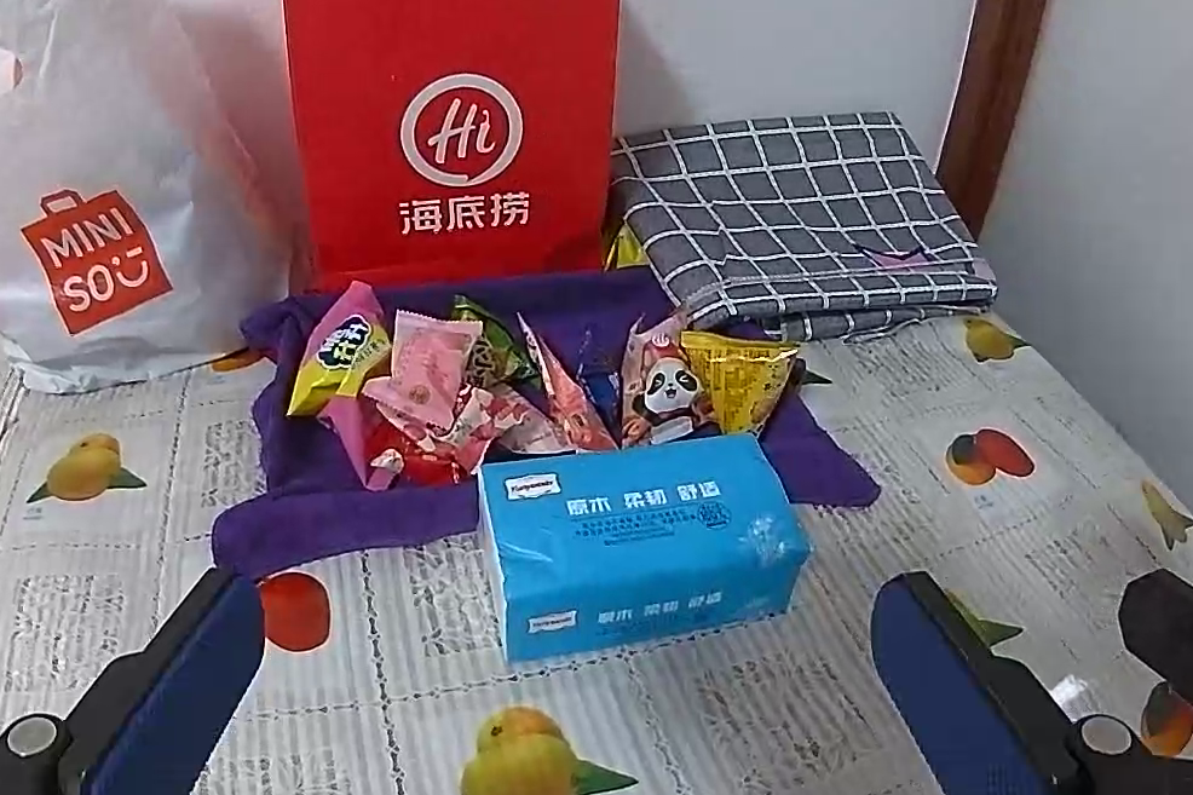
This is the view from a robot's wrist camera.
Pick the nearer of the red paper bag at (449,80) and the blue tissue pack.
the blue tissue pack

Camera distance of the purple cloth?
38 centimeters

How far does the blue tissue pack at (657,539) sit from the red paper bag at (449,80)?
32 centimeters

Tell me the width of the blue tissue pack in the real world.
10 centimeters

